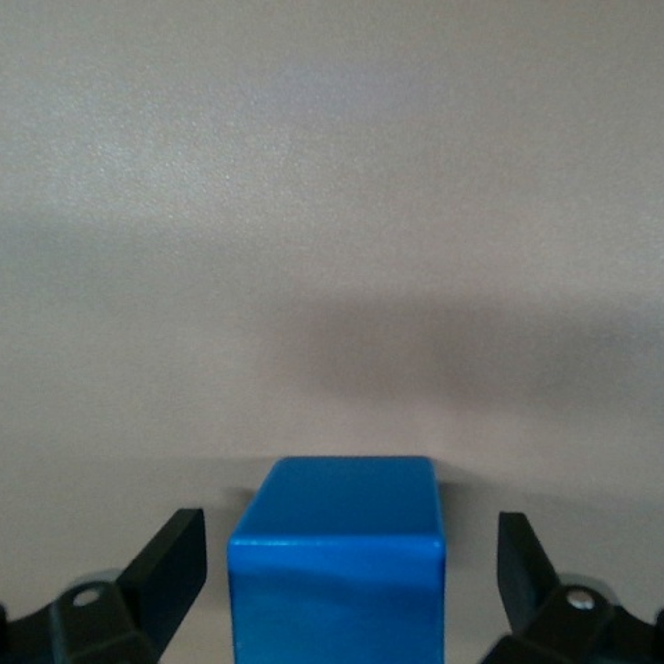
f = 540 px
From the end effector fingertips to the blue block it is 50 mm.
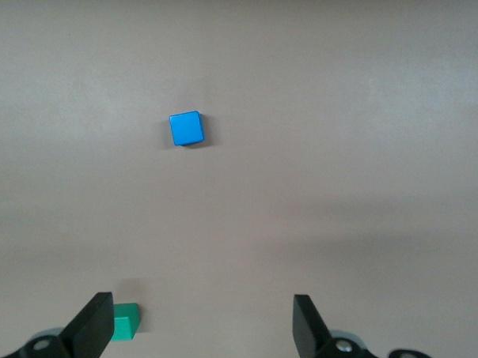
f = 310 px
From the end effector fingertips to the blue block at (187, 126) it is 381 mm.
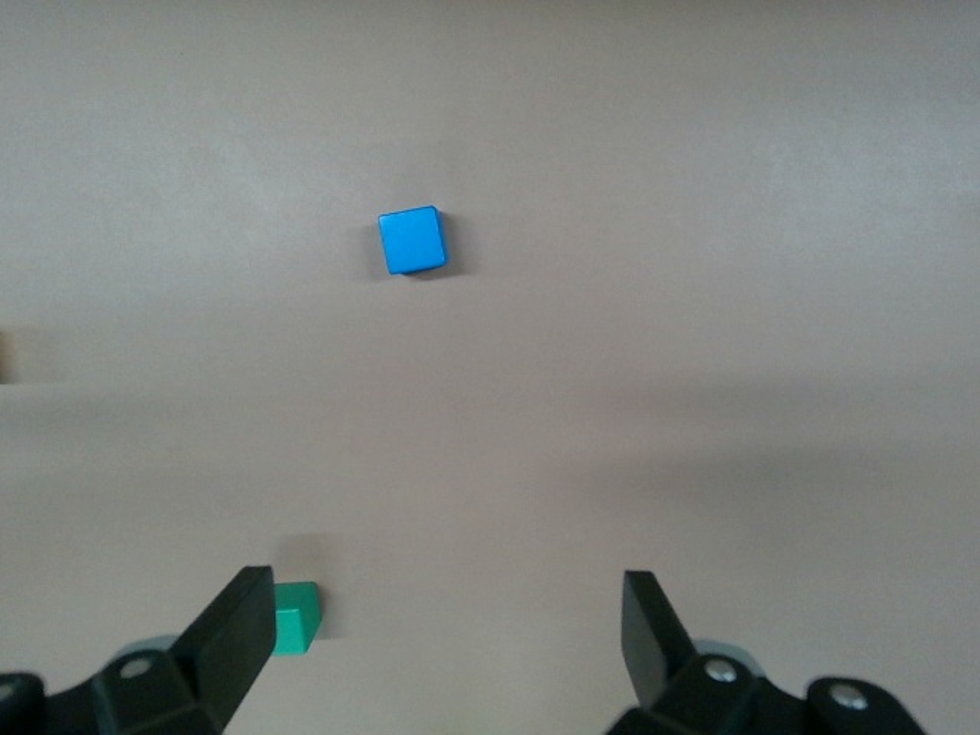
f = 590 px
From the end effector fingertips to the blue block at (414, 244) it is 375 mm.
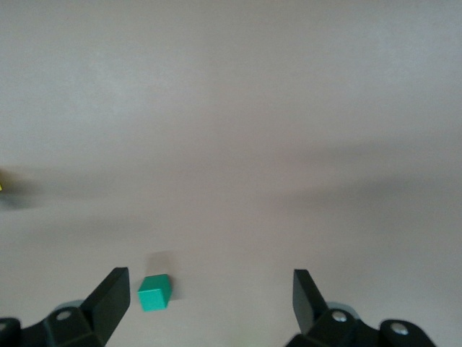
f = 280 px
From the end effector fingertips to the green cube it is 447 mm.
